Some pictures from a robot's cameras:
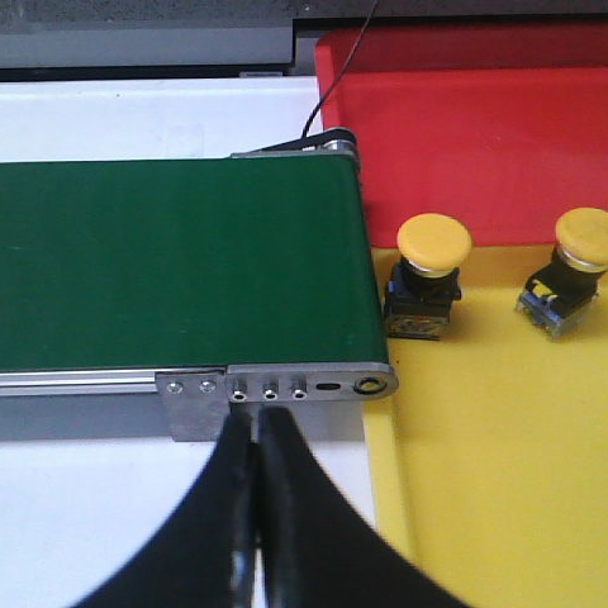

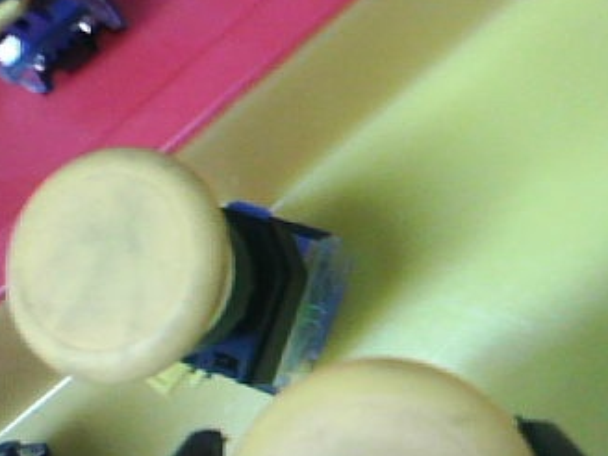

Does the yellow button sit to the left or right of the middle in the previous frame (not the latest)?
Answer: Right
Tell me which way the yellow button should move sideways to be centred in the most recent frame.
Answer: Right
